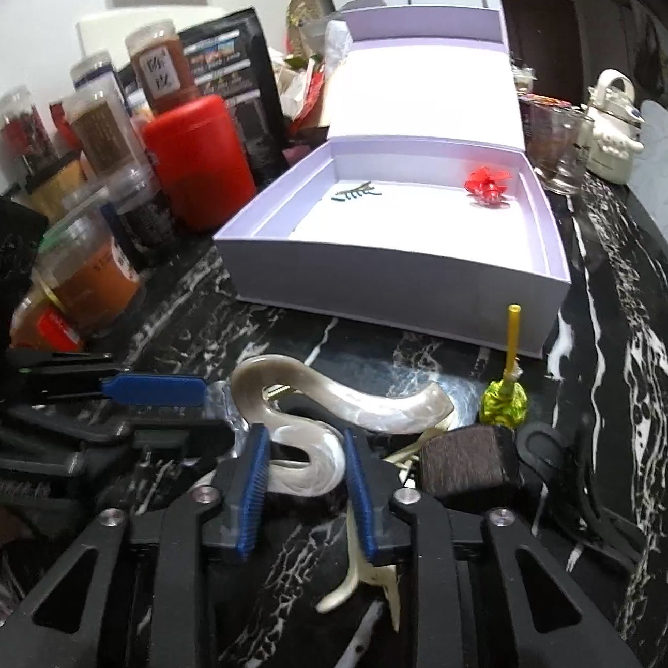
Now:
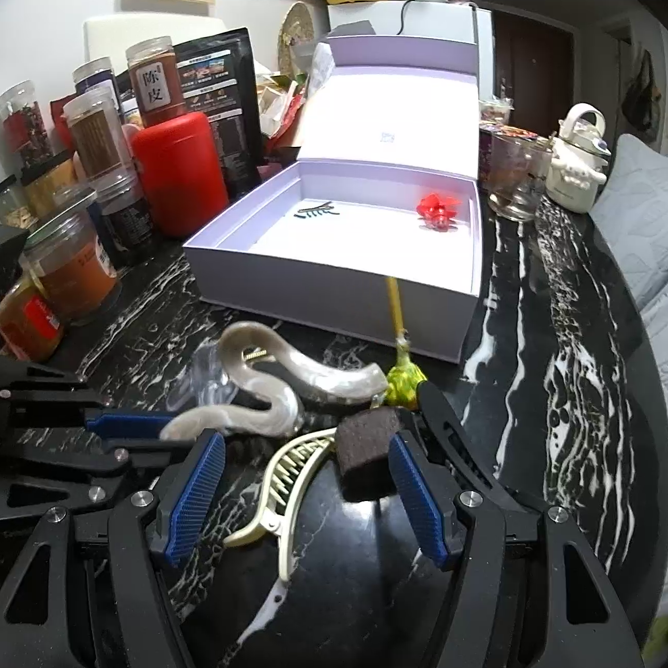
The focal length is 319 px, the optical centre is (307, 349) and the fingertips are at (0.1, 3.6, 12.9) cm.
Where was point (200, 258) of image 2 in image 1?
[234, 251]
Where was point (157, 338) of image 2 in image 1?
[191, 347]
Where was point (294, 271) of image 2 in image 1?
[346, 259]
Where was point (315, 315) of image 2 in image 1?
[377, 310]
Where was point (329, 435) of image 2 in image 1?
[411, 454]
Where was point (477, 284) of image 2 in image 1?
[563, 267]
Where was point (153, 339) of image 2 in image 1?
[186, 348]
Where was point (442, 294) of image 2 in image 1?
[530, 280]
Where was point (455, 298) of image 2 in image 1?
[543, 283]
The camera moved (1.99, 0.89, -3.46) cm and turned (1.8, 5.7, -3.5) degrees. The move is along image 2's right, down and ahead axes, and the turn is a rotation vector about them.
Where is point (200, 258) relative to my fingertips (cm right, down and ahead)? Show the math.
Match in image 1: (234, 251)
Lens distortion: small
With the camera's turn undone = (234, 251) rotated by (-1.8, -5.7, 3.5) degrees = (207, 254)
Disparity in x = 207 − 200 = 7 px, too small to triangulate
Depth ≈ 23.5 cm
Right of the camera ≈ -8.4 cm
Down from the camera ≈ -7.2 cm
Offset = (right, down, depth) − fingertips = (-8.4, -7.2, 23.5) − (0.1, 3.6, 12.9) = (-8.5, -10.8, 10.6) cm
Would the fingertips close on that exact spot? no
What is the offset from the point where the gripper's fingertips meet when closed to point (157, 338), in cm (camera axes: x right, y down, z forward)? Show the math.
Match in image 1: (191, 347)
Lens distortion: small
With the camera's turn undone = (191, 347) rotated by (-1.8, -5.7, 3.5) degrees = (154, 349)
Disparity in y = 349 − 338 = 11 px
Pixels from centre = 349 − 349 = 0 px
Depth = (focal length × move down − pixels from centre × move ahead) / disparity = (319 × 0.89 − 0 × (-3.46)) / 11 = (283.91 − 0) / 11 = 283.91 / 11 = 25.8 cm
Right of the camera ≈ -13.1 cm
Down from the camera ≈ -1.0 cm
Offset = (right, down, depth) − fingertips = (-13.1, -1.0, 25.8) − (0.1, 3.6, 12.9) = (-13.2, -4.6, 12.9) cm
Would the fingertips close on that exact spot? no
